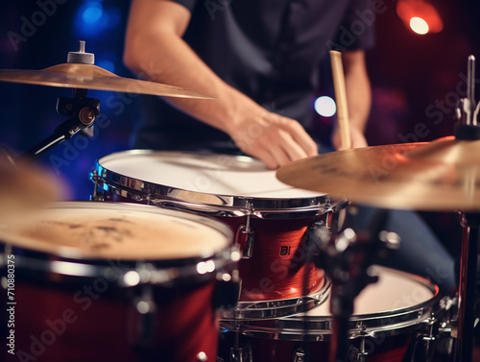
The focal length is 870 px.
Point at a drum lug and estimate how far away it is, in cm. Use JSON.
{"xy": [143, 320], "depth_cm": 97.2}
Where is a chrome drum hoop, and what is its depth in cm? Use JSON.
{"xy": [195, 196], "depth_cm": 120.5}
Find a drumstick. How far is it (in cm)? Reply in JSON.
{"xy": [341, 100], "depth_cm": 143.1}
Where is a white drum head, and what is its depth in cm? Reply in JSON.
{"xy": [202, 173], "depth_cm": 137.1}
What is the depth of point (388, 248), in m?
1.02
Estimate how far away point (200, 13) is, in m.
1.64
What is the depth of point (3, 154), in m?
1.12
